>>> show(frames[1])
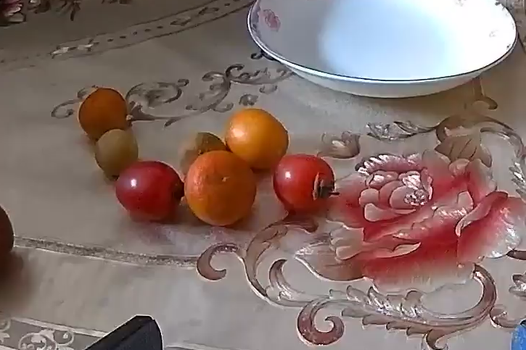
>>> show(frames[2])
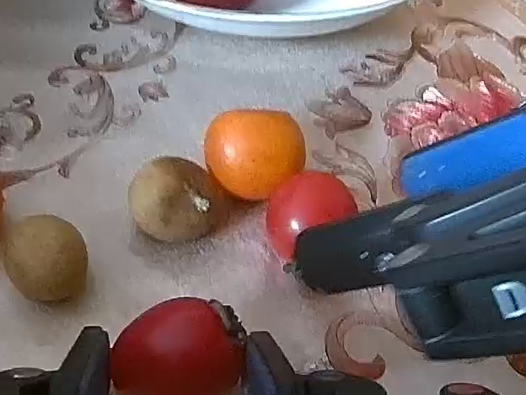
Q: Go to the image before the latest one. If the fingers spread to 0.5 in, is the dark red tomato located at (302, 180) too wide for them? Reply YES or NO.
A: YES
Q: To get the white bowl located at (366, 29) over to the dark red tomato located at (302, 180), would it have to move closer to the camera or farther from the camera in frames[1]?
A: Closer
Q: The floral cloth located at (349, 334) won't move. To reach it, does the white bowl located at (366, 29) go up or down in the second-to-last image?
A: Down
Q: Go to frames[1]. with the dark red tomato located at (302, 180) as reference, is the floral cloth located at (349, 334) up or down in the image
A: Down
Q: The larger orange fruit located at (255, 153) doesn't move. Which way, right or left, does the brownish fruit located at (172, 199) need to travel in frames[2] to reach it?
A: Right
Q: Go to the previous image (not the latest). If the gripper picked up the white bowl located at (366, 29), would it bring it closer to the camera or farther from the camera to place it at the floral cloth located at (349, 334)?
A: Closer
